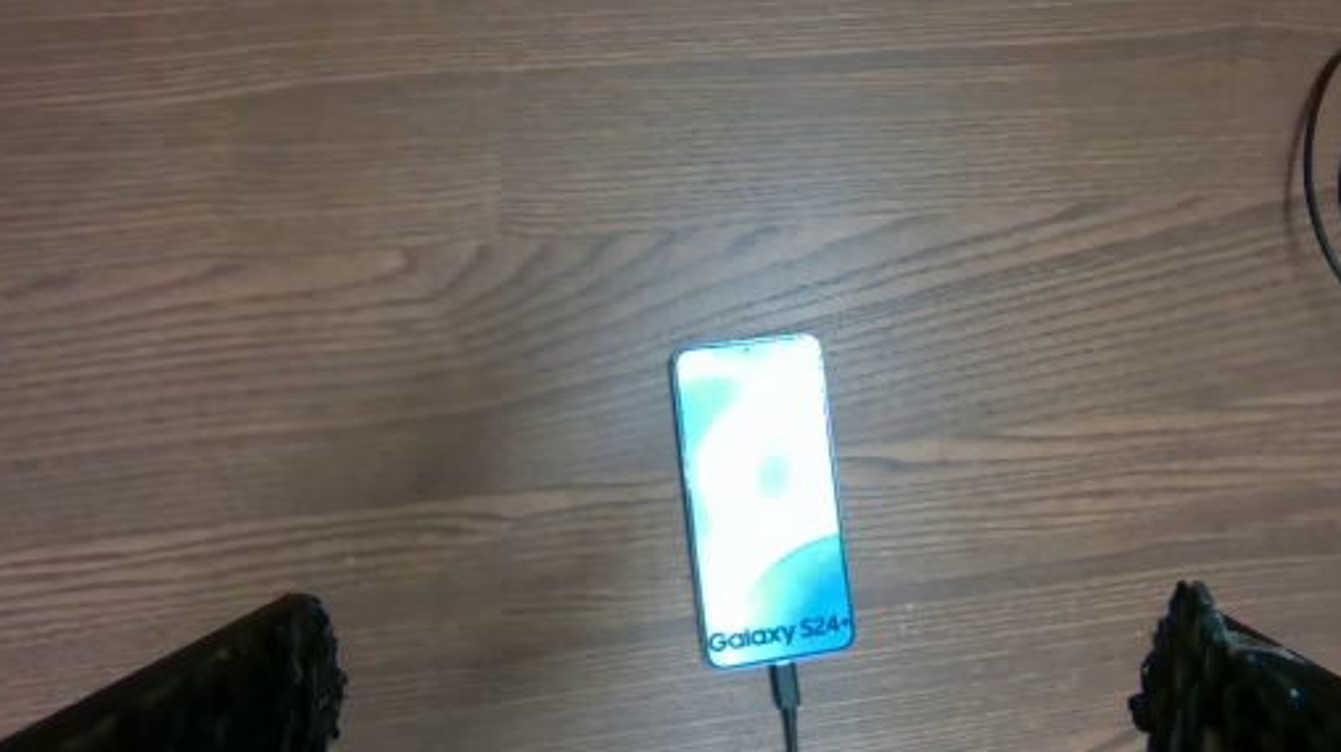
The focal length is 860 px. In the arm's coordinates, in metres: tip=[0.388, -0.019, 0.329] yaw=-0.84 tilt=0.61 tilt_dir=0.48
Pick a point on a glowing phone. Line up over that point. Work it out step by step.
Glowing phone: pixel (761, 500)
Where the gripper would land: (635, 500)
Gap right in the image ≈ 0.062 m
Gap up in the image ≈ 0.001 m
Image right, in the arm's axes = (cos(yaw), sin(yaw)) = (cos(-0.84), sin(-0.84)) = (0.667, -0.745)
Image up, in the arm's axes = (-sin(yaw), cos(yaw)) = (0.745, 0.667)
Move = gap right · image right + gap up · image up = 0.062 · (0.667, -0.745) + 0.001 · (0.745, 0.667) = (0.042, -0.046) m
New position = tip + move = (0.388, -0.019) + (0.042, -0.046) = (0.430, -0.065) m
Distance to move = √(0.042² + (-0.046)²) = 0.062 m
Lined up already (within 0.02 m)? 0.062 ≥ 0.02, so no
